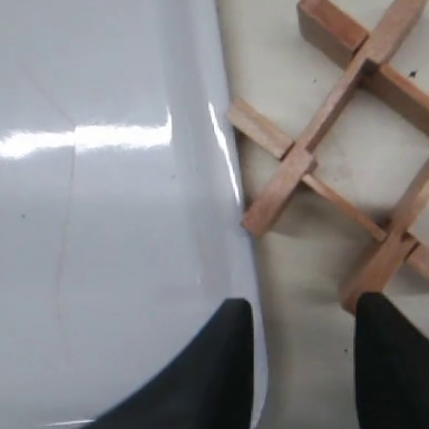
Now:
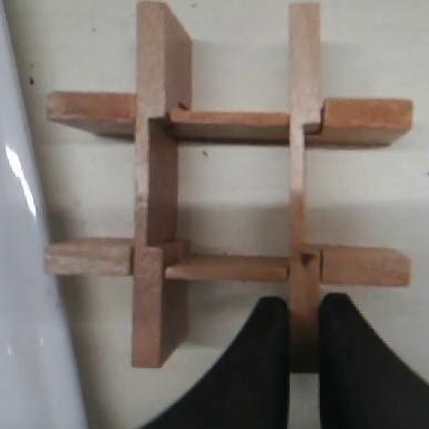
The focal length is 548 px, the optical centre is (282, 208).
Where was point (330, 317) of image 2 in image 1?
on the gripper
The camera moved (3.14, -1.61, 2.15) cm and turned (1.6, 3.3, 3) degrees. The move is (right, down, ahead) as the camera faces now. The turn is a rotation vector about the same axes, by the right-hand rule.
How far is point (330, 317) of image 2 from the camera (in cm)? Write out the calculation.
Match in image 1: it moves with the camera, so can't triangulate
Depth by eye ≈ 10.4 cm
